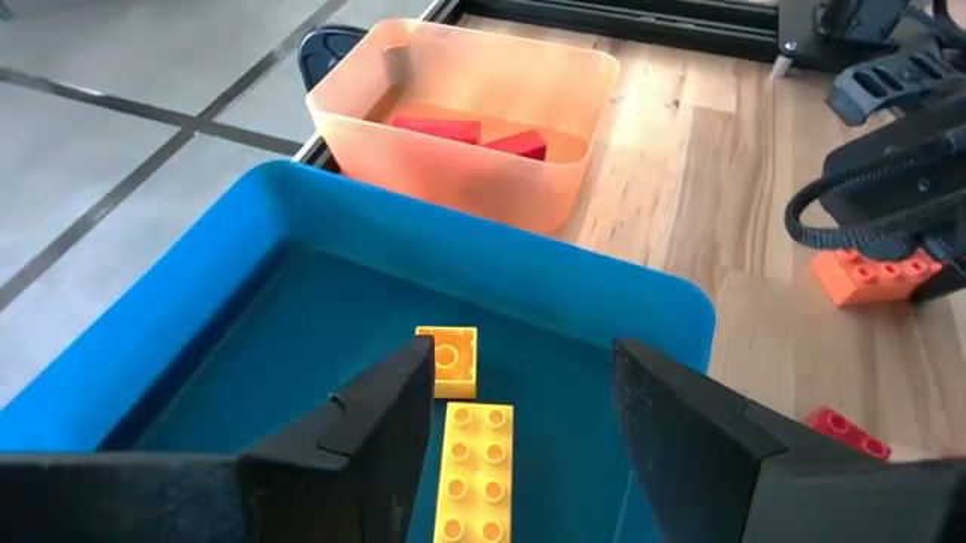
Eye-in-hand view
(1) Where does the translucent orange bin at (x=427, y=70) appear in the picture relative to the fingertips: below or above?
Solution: The translucent orange bin at (x=427, y=70) appears above the fingertips in the picture.
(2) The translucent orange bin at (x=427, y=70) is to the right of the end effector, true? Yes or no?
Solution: No
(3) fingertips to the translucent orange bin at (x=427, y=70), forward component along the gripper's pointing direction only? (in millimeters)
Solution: 331 mm forward.
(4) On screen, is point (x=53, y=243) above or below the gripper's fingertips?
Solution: Point (x=53, y=243) appears above the gripper's fingertips in the image.
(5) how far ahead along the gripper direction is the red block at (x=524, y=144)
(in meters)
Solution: Close to 0.25 m.
